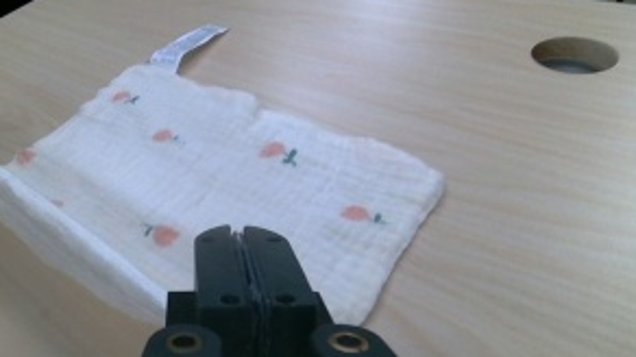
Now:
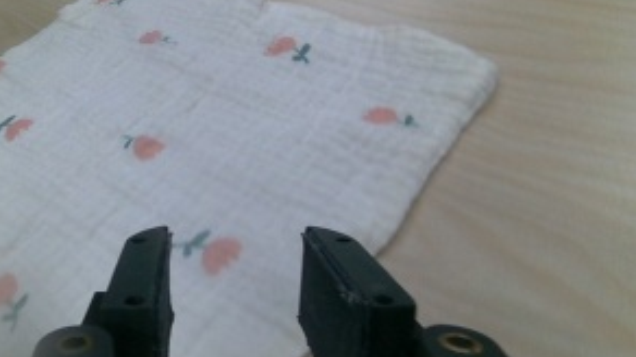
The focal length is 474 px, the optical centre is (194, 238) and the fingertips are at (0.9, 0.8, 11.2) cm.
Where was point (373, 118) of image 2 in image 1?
[349, 215]
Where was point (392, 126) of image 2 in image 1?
[365, 222]
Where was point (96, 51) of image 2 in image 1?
[115, 145]
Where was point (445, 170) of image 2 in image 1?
[407, 261]
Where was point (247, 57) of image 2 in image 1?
[244, 158]
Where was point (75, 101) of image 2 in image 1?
[99, 190]
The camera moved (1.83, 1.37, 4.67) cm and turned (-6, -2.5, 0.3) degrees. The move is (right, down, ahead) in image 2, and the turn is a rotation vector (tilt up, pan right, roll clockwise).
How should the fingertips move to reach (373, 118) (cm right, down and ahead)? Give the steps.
Same point in image 1: (349, 215)
Lens distortion: small
Without the rotation = (349, 215) rotated by (6, 2.5, -0.3) degrees = (374, 163)
Disparity in y = 163 - 118 = 45 px
Pixels from centre = 163 - 238 = -75 px
Depth = (focal length * move down - pixels from centre * move ahead) / disparity = (474 * 1.37 - (-75) * 4.67) / 45 = (649.38 - (-350.25)) / 45 = 999.63 / 45 = 22.2 cm
Right of the camera = (x - centre x) * depth / focal length = (373 - 194) * 22.2 / 474 = 8.4 cm
Down from the camera = (y - centre y) * depth / focal length = (118 - 238) * 22.2 / 474 = -5.6 cm
Offset = (right, down, depth) - fingertips = (8.4, -5.6, 22.2) - (0.9, 0.8, 11.2) = (7.5, -6.4, 11.0) cm
Between the fingers? no
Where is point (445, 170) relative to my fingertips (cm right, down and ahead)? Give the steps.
Same point in image 1: (407, 261)
Lens distortion: small
Without the rotation = (407, 261) rotated by (6, 2.5, -0.3) degrees = (432, 210)
Disparity in y = 210 - 170 = 40 px
Pixels from centre = 210 - 238 = -28 px
Depth = (focal length * move down - pixels from centre * move ahead) / disparity = (474 * 1.37 - (-28) * 4.67) / 40 = (649.38 - (-130.76)) / 40 = 780.14 / 40 = 19.5 cm
Right of the camera = (x - centre x) * depth / focal length = (445 - 194) * 19.5 / 474 = 10.3 cm
Down from the camera = (y - centre y) * depth / focal length = (170 - 238) * 19.5 / 474 = -2.8 cm
Offset = (right, down, depth) - fingertips = (10.3, -2.8, 19.5) - (0.9, 0.8, 11.2) = (9.4, -3.6, 8.3) cm
Between the fingers? no
